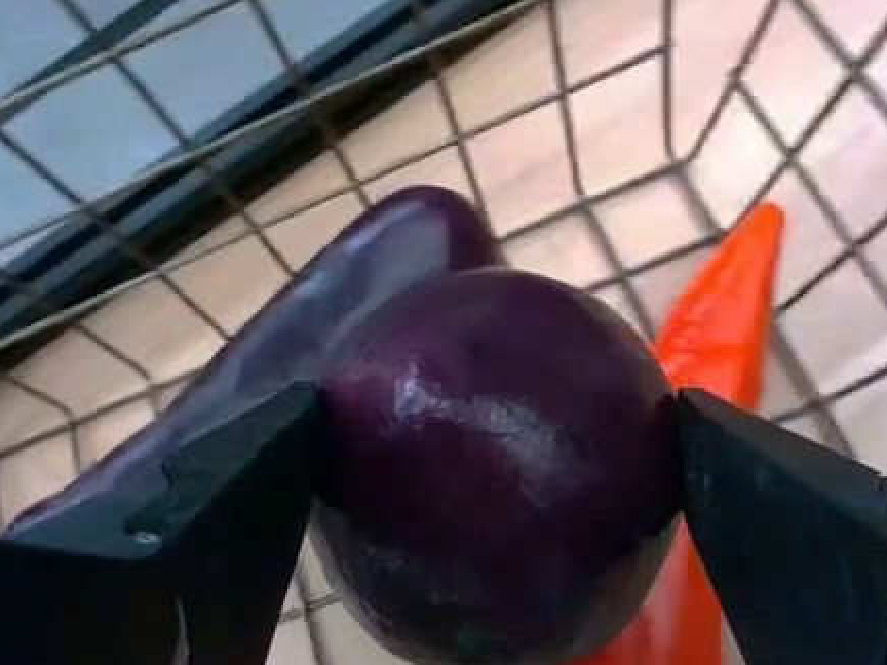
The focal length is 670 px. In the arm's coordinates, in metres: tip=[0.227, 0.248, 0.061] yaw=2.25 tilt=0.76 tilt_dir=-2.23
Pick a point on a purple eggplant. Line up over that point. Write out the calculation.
Purple eggplant: at (487, 468)
Spot straight below the gripper: (492, 425)
Error right in the image ≈ 0.002 m
Error up in the image ≈ -0.010 m
Image right, in the arm's axes = (cos(yaw), sin(yaw)) = (cos(2.25), sin(2.25)) = (-0.628, 0.778)
Image up, in the arm's axes = (-sin(yaw), cos(yaw)) = (-0.778, -0.628)
Move = error right * image right + error up * image up = 0.002 * (-0.628, 0.778) + (-0.010) * (-0.778, -0.628) = (0.007, 0.008) m
New position = tip + move = (0.227, 0.248) + (0.007, 0.008) = (0.234, 0.256) m
Distance to move = sqrt(0.007^2 + 0.008^2) = 0.011 m
Lined up before the move (within 0.02 m)? 0.011 < 0.02, so yes
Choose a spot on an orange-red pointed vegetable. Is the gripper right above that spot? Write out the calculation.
Orange-red pointed vegetable: at (717, 323)
Spot straight below the gripper: (492, 425)
Error right in the image ≈ 0.049 m
Error up in the image ≈ 0.034 m
Image right, in the arm's axes = (cos(yaw), sin(yaw)) = (cos(2.25), sin(2.25)) = (-0.628, 0.778)
Image up, in the arm's axes = (-sin(yaw), cos(yaw)) = (-0.778, -0.628)
Move = error right * image right + error up * image up = 0.049 * (-0.628, 0.778) + 0.034 * (-0.778, -0.628) = (-0.057, 0.017) m
New position = tip + move = (0.227, 0.248) + (-0.057, 0.017) = (0.170, 0.265) m
Distance to move = sqrt((-0.057)^2 + 0.017^2) = 0.059 m
Lined up (within 0.02 m)? 0.059 >= 0.02, so no
